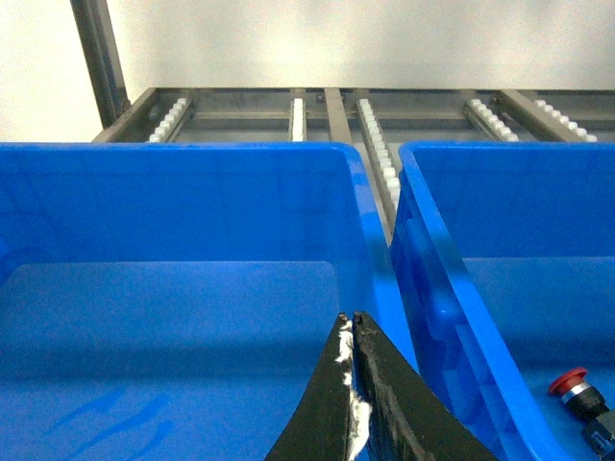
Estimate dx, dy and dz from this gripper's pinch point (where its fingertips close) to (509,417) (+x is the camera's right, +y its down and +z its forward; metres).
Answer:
(0.080, 0.059, 0.081)

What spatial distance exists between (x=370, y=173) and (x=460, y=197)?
37.6cm

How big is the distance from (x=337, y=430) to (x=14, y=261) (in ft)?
1.77

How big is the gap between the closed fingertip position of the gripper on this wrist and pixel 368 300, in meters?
0.17

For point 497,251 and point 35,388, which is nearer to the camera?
point 35,388

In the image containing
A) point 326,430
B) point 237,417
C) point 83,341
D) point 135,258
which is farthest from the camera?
point 135,258

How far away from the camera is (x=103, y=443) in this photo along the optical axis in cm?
32.5

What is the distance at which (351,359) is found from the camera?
3.38 inches

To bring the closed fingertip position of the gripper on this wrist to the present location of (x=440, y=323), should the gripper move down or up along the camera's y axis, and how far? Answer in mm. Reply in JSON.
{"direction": "down", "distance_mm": 29}

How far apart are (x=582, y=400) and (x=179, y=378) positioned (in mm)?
358

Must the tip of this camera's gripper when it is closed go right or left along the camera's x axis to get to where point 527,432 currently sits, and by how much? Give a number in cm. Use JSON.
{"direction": "right", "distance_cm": 8.5}

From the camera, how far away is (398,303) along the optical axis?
9.32 inches

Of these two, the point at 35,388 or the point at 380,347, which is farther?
the point at 35,388

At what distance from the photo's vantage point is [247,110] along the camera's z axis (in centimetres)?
95.5

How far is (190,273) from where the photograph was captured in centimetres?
46.6

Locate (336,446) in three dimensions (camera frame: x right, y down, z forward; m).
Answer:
(0.003, 0.032, 0.061)

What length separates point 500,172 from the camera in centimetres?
41.4

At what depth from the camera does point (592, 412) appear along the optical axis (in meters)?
0.33

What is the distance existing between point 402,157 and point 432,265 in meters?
0.14

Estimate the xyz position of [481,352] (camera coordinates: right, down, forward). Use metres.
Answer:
(0.088, 0.059, 0.209)

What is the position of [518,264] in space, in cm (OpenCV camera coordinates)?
(25.1, 2.7, 48.9)

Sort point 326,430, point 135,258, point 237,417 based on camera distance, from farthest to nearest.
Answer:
point 135,258
point 237,417
point 326,430

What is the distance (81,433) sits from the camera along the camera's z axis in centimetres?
33.0

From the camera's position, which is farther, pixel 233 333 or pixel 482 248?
pixel 482 248

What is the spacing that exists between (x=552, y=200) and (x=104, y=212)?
50.3cm

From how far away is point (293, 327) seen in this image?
1.357ft

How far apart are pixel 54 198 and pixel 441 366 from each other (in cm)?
41.8
